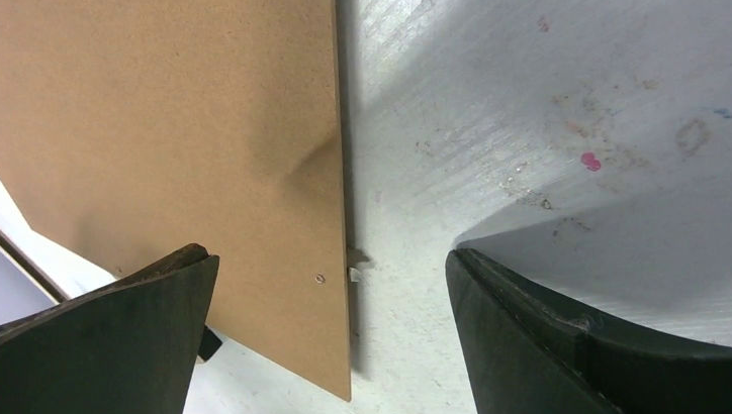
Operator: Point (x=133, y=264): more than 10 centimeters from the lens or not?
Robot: Yes
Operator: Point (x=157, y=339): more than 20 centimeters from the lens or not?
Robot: No
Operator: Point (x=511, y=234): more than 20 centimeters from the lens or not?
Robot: No
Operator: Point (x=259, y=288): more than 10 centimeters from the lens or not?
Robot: Yes
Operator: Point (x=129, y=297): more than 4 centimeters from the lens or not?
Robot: Yes
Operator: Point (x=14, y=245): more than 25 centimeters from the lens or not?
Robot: Yes
